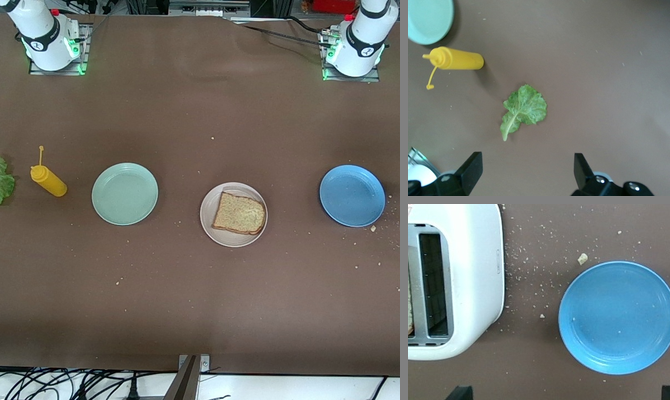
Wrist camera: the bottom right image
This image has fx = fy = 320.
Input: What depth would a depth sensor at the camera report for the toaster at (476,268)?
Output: Looks like 411 mm.
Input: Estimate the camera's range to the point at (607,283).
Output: It's about 523 mm away.
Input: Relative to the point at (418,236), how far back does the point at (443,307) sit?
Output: That's about 64 mm.
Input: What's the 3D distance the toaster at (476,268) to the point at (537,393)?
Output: Best guess: 295 mm.
